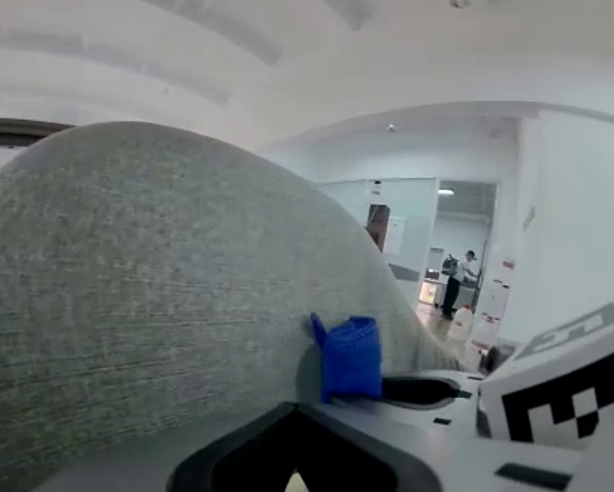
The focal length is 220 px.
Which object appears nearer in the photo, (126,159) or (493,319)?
(126,159)

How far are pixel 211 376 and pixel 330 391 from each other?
0.09 m

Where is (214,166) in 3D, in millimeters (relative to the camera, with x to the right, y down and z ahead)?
(-52, -47, 124)

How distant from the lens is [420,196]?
3601mm

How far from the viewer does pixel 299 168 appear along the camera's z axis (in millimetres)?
4721

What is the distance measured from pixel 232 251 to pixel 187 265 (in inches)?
1.05

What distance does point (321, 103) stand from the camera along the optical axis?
8.270ft

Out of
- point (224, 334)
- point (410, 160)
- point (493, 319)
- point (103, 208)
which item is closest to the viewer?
point (103, 208)

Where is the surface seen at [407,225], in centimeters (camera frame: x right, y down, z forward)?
(164.6, -38.0, 367.0)

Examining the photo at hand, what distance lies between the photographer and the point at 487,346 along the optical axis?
1.81 m

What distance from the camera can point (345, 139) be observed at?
4408mm

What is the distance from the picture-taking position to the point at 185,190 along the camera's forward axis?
0.349ft

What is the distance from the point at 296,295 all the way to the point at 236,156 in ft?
0.32

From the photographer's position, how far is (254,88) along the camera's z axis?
3554mm

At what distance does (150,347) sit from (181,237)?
5.2 cm

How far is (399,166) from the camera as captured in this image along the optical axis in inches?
149.00

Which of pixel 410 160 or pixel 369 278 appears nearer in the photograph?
pixel 369 278
